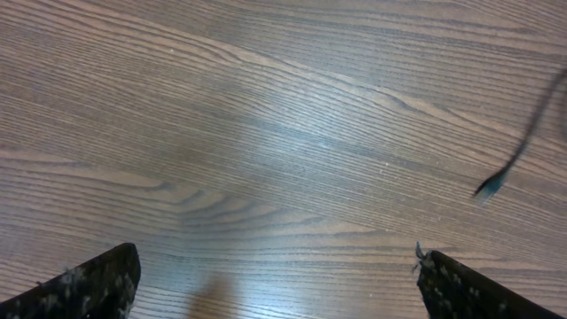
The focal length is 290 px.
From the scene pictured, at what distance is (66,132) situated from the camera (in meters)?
0.301

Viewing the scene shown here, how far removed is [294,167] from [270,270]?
12.4cm

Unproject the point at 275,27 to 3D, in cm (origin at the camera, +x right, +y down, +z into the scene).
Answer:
(-1.0, -14.6, 31.6)

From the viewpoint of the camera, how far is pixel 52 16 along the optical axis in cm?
29.1

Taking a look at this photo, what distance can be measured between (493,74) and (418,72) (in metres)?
0.099

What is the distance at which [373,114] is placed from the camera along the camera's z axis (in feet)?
1.102

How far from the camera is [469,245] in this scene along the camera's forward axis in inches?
14.30

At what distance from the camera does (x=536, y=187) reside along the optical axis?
1.204 ft

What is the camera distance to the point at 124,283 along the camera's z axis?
8.6 cm

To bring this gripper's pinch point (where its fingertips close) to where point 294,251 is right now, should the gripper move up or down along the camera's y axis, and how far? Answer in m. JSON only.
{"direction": "down", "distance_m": 0.073}

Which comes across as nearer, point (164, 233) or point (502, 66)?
point (164, 233)

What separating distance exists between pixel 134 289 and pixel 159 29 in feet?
0.951

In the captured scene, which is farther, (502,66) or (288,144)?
(502,66)

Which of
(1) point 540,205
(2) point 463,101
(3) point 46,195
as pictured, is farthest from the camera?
(1) point 540,205

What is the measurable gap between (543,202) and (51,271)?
59.7 cm

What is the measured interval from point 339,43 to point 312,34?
0.108 ft

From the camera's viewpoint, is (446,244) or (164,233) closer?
(164,233)

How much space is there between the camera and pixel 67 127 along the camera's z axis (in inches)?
11.85

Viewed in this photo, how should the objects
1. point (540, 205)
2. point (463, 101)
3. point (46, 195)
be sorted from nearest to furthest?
point (46, 195) < point (463, 101) < point (540, 205)

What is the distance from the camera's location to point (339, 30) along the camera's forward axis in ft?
1.063

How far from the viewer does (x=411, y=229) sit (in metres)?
0.353

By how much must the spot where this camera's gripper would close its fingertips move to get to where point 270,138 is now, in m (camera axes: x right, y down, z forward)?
(-0.015, -0.058, 0.230)

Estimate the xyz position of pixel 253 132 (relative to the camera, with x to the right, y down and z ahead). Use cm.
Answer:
(-3.4, -3.1, 32.3)

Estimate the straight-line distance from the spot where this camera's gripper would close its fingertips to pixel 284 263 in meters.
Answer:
0.259

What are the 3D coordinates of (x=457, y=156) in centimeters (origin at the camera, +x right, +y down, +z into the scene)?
(21.3, -0.5, 35.2)

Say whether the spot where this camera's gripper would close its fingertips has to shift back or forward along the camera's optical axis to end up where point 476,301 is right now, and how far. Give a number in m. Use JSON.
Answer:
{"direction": "back", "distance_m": 0.025}
